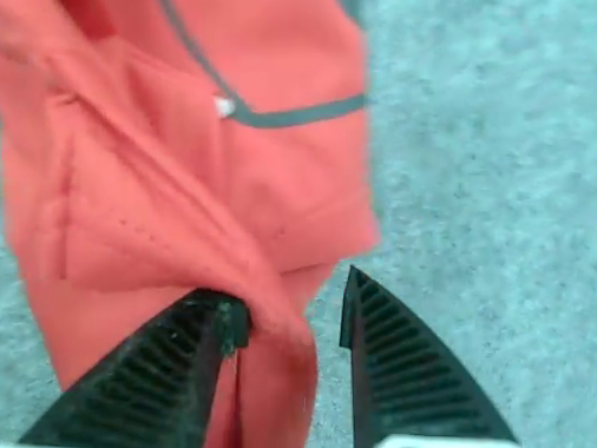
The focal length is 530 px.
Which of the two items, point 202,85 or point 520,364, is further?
point 520,364

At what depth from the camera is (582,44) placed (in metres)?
0.191

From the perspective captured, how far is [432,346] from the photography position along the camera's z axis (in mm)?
104

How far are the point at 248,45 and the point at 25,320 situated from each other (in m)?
0.108

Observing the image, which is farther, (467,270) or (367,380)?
(467,270)

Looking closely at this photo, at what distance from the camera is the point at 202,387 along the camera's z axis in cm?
10.3

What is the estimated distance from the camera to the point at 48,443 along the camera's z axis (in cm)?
7.9

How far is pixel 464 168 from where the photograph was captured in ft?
0.646

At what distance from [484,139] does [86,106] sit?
13.7 centimetres

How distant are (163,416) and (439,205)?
0.141m

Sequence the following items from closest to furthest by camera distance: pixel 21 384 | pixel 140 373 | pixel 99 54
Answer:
pixel 140 373
pixel 99 54
pixel 21 384

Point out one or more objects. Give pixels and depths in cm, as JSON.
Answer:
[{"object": "red shirt", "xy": [182, 152], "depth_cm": 13.4}]

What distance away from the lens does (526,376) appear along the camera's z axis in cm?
26.6

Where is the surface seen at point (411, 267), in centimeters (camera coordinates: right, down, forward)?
(4.4, 1.7, 21.0)

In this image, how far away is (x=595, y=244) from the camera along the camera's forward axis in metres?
0.239

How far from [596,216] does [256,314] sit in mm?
174

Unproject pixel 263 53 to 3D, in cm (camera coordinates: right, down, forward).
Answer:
(-0.9, -4.4, 13.8)

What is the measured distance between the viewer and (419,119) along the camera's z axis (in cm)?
18.0
